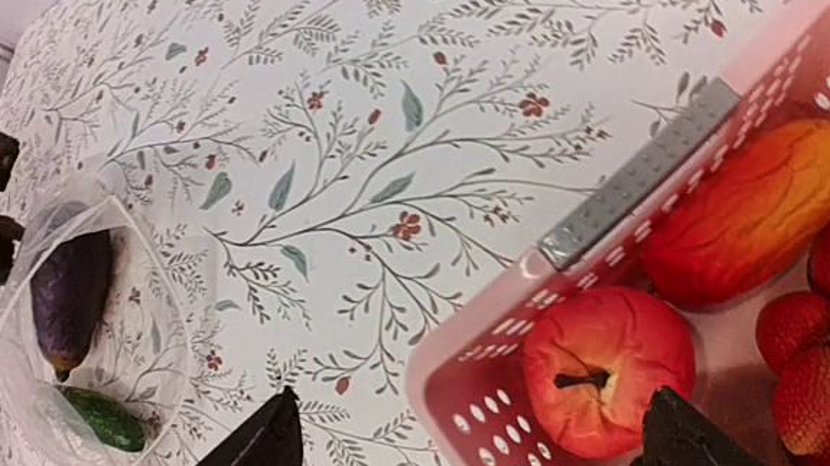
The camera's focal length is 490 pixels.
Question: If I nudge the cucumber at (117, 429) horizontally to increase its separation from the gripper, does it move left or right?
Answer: left

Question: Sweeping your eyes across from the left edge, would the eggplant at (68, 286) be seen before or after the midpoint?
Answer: before

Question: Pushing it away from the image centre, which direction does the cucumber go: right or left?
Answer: left

